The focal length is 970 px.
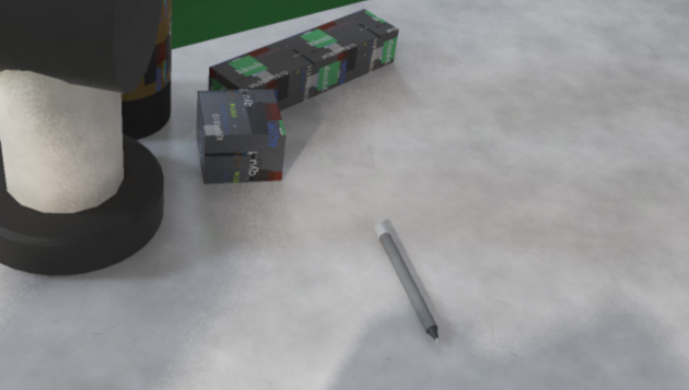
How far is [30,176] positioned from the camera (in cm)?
64.7

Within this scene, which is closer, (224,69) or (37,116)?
(37,116)

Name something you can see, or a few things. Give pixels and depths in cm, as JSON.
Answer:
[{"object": "box", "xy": [311, 59], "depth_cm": 85.2}, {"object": "pen", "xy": [407, 281], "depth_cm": 69.1}]

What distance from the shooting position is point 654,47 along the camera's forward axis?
3.355 ft

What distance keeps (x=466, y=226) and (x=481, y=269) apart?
48 millimetres

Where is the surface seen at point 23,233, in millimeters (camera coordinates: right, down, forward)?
(-214, 26, 646)

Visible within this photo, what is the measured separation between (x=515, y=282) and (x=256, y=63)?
0.968ft

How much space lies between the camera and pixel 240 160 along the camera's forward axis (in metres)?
0.75

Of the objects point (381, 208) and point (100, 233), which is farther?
point (381, 208)

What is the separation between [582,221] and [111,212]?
1.212 feet

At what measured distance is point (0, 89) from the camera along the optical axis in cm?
61.5

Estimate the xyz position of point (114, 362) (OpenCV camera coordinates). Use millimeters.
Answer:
(-146, 106, 615)

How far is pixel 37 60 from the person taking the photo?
0.58 meters

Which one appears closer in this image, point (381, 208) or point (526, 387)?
point (526, 387)

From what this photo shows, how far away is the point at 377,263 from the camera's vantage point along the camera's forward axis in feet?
2.34

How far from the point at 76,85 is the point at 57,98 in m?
0.01

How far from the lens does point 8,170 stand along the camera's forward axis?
66.0cm

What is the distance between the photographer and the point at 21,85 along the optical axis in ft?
1.97
